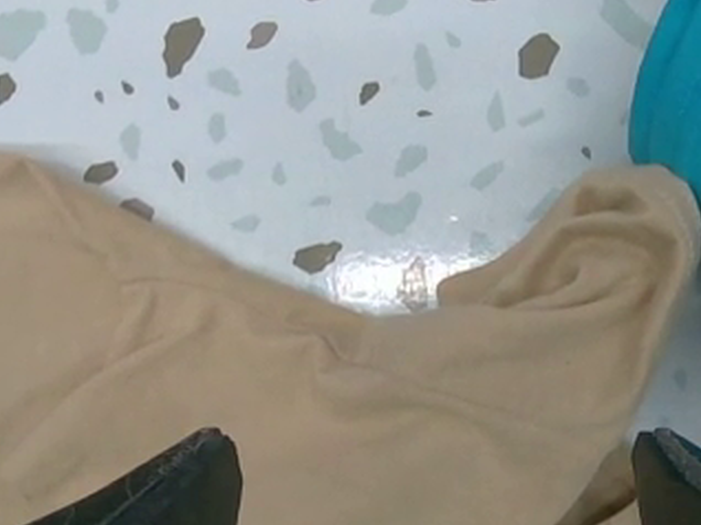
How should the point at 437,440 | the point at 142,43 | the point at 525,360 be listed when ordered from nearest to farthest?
the point at 525,360 → the point at 437,440 → the point at 142,43

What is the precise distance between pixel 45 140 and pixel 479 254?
179 millimetres

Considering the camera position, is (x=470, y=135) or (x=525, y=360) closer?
(x=525, y=360)

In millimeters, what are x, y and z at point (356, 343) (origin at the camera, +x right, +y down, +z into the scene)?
(3, 32, 338)

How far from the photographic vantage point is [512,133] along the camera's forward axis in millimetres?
339

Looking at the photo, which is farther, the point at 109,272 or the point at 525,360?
the point at 109,272

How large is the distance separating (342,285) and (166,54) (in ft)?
0.38

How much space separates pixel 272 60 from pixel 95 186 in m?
0.09

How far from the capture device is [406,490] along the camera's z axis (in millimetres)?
293

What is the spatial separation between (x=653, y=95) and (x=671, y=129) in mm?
12

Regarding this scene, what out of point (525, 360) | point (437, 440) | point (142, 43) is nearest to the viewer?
point (525, 360)

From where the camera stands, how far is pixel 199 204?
0.35 metres

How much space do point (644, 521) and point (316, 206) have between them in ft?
0.74

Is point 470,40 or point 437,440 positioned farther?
point 470,40

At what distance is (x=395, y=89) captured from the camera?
346mm

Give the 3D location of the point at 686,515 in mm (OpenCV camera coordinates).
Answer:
(47, 35, 115)

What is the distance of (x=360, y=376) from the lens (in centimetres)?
30.4

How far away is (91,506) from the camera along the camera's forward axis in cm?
10.7

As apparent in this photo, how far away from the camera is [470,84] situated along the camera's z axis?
1.124 ft

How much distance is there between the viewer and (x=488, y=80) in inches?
13.46

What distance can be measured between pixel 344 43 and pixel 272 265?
0.301 feet

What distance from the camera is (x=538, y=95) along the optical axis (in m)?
0.34

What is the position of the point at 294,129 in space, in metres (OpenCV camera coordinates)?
(-0.021, -0.052, 0.350)
